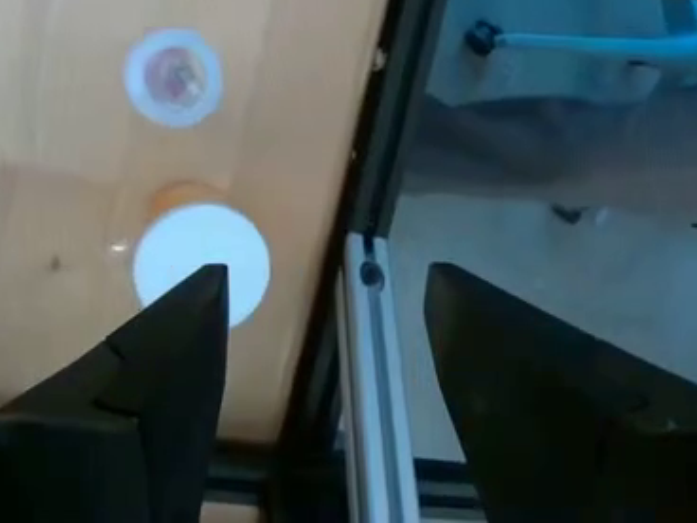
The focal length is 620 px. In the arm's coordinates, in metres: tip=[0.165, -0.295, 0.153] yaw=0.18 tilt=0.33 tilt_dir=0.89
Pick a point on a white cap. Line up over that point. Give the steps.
White cap: pixel (199, 235)
Going straight down, the gripper lands at: (228, 208)
Error right in the image: about -0.010 m
Error up in the image: about -0.008 m
Image right, in the arm's axes = (cos(yaw), sin(yaw)) = (cos(0.18), sin(0.18)) = (0.984, 0.179)
Image up, in the arm's axes = (-sin(yaw), cos(yaw)) = (-0.179, 0.984)
Move = error right * image right + error up * image up = -0.010 * (0.984, 0.179) + (-0.008) * (-0.179, 0.984) = (-0.008, -0.010) m
Target = tip + move = (0.165, -0.295) + (-0.008, -0.010) = (0.157, -0.305) m
Length of the move = sqrt((-0.008)^2 + (-0.010)^2) = 0.013 m
Already lined up (within 0.02 m)? 0.013 < 0.02, so yes
